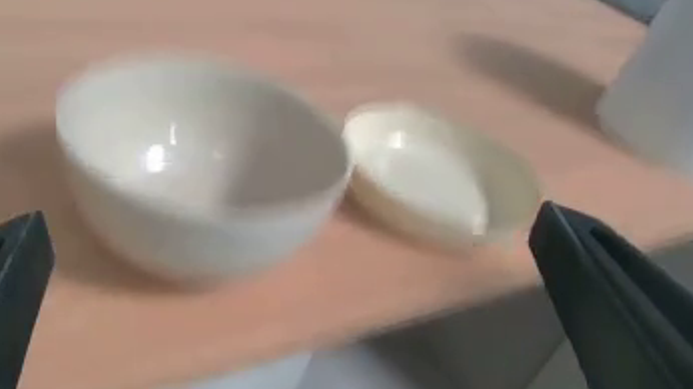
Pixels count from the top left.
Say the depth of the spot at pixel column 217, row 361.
28.0 cm
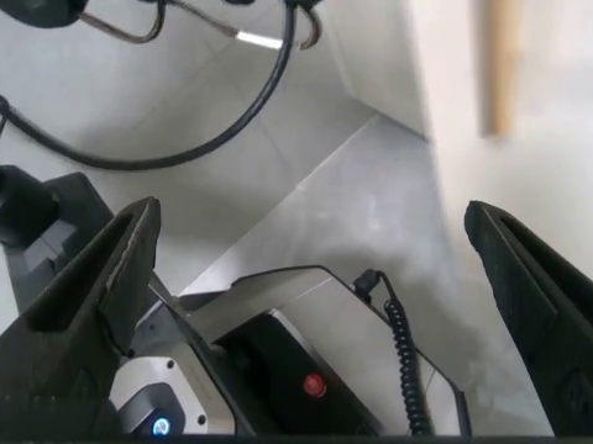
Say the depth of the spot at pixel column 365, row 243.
87.9 cm
